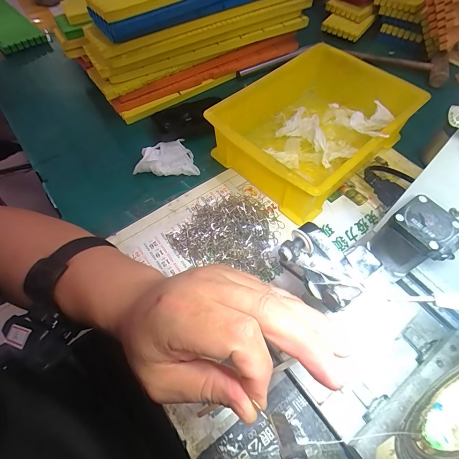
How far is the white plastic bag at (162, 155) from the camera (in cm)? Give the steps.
Edges: (132, 173), (200, 171)
True size ≈ 9.3 cm
Apparent size = √((200 − 132)² + (173 − 171)²) = 68 px
Focal length ≈ 290 px
Depth = focal length × true size ÷ apparent size = 290 × 9.3 ÷ 68 = 39.7 cm
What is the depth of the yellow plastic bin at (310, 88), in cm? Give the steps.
Edges: (212, 156), (429, 93)
True size ≈ 30.9 cm
Apparent size = √((429 − 212)² + (156 − 93)²) = 226 px
Depth = focal length × true size ÷ apparent size = 290 × 30.9 ÷ 226 = 39.7 cm
